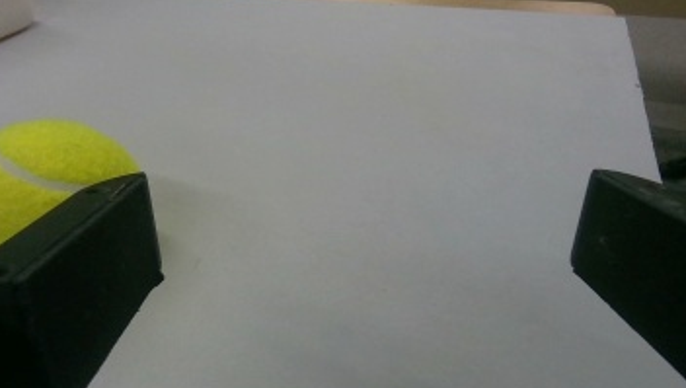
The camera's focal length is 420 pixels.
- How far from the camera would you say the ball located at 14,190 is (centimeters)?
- 12.9 cm
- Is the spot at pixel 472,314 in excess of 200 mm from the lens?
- no
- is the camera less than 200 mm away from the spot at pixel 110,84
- no
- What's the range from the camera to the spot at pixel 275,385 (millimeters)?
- 135 mm
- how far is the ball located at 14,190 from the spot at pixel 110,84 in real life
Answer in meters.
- 0.217 m
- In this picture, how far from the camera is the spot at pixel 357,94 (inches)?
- 10.9 in
